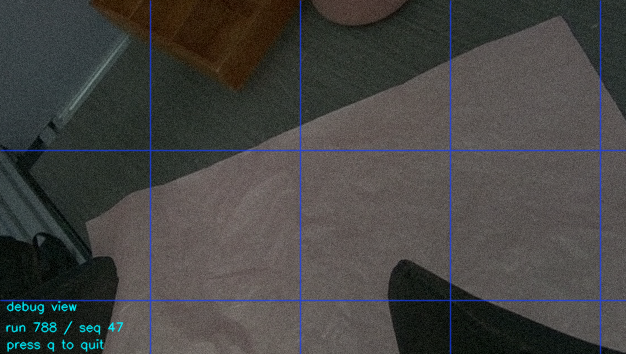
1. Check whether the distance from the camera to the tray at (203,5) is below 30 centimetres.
nope
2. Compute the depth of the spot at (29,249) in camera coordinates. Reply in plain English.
In camera coordinates, the spot at (29,249) has a depth of 45.9 centimetres.
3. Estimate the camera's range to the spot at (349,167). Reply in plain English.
The distance between the camera and the spot at (349,167) comes out to 48.8 centimetres.
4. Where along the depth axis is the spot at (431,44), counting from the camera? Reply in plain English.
From where the picture was taken, the spot at (431,44) is about 50.7 centimetres away.
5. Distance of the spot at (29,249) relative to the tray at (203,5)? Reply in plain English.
The distance separating the tray at (203,5) and the spot at (29,249) is roughly 34.0 centimetres.
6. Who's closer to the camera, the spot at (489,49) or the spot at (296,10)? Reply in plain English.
Of the spot at (489,49) and the spot at (296,10), the one in front from the camera's view is the spot at (489,49).
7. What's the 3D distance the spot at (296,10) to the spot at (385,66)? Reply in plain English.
As the crow flies, the spot at (296,10) to the spot at (385,66) is 13.8 centimetres.
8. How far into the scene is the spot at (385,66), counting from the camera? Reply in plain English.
Seen from the camera, the spot at (385,66) lies at a depth of 51.5 centimetres.
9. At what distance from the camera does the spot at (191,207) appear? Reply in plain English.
In camera coordinates, the spot at (191,207) has a depth of 52.8 centimetres.
